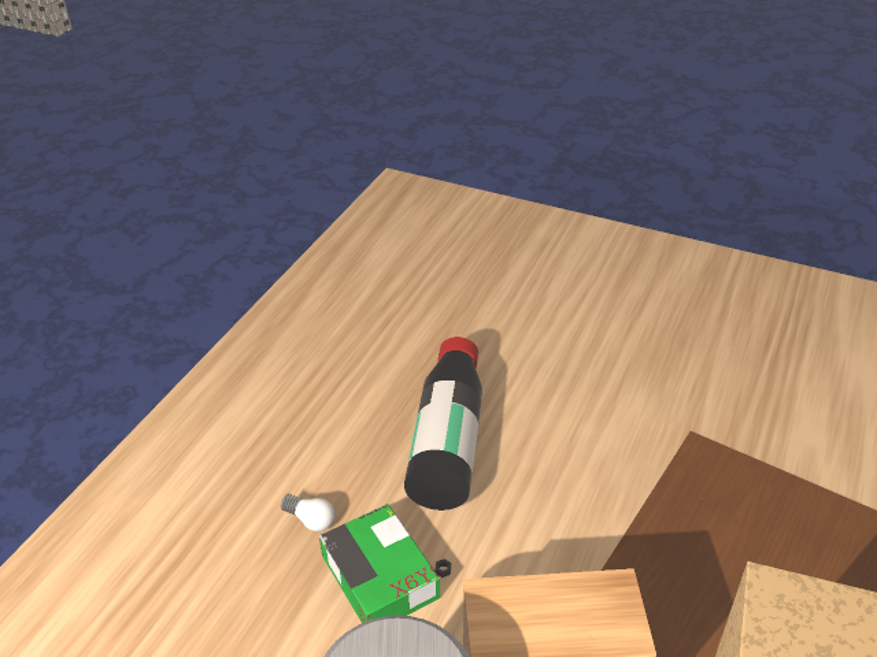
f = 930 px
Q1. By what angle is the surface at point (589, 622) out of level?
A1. approx. 0°

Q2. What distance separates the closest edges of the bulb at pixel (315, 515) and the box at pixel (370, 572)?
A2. approx. 1.3 cm

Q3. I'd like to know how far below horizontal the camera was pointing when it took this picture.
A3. approx. 41°

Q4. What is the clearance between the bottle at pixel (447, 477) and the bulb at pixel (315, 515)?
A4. approx. 4.8 cm

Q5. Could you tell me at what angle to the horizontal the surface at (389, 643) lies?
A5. approx. 0°

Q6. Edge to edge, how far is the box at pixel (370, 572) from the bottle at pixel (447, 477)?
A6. approx. 1.7 cm

